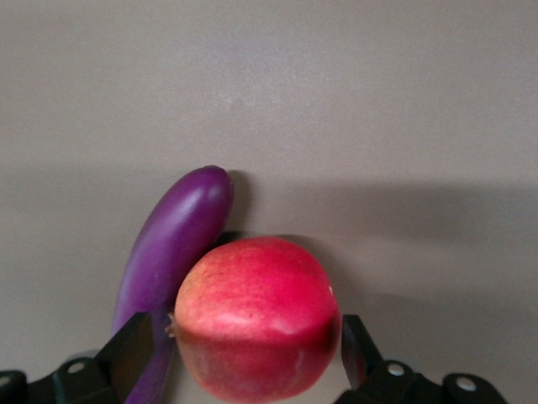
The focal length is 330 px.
1. With the camera turning leftward, would whatever is at the centre of the current view leave the shot earlier or later than the eggplant near (186, 223)?
earlier
2. Between the eggplant near (186, 223) and the image centre, which has the larger pixel x-coordinate, the object or the centre?
the centre
